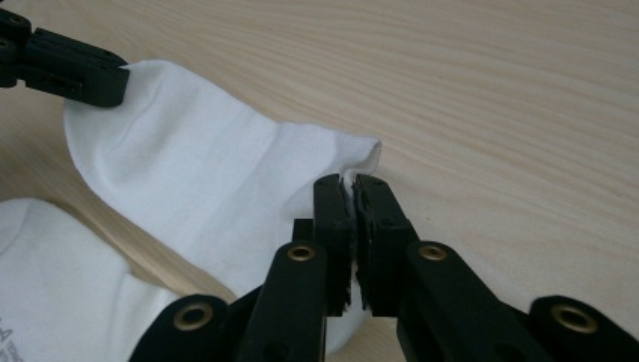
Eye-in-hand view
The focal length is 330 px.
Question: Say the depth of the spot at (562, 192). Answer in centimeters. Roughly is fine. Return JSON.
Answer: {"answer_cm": 16}

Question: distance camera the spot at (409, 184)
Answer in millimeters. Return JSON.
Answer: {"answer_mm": 173}

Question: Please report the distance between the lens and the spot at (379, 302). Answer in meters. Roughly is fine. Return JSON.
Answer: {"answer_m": 0.08}

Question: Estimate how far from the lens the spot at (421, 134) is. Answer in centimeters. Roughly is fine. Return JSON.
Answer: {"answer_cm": 19}

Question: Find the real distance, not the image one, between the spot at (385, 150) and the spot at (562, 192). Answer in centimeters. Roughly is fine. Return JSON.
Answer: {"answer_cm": 9}

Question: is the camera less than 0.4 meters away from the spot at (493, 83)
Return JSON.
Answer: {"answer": true}

